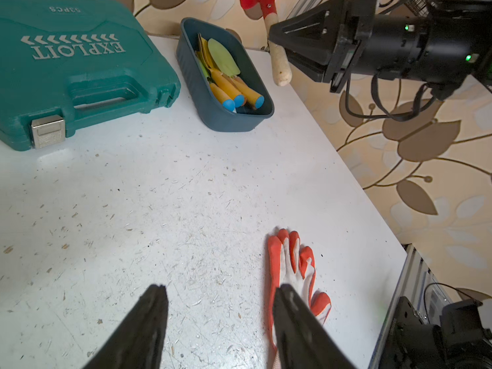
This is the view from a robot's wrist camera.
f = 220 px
I'm teleoperating. How do I nudge the gripper in its own frame to get to the handle (centimetres)?
Right 7.3 centimeters, up 7.3 centimeters, forward 23.5 centimeters.
Should the TCP slide left or right to align with the storage box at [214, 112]?
Left.
How far past the fingertips, in the pointing direction, is the storage box (centimetres)?
Approximately 33.7 centimeters.
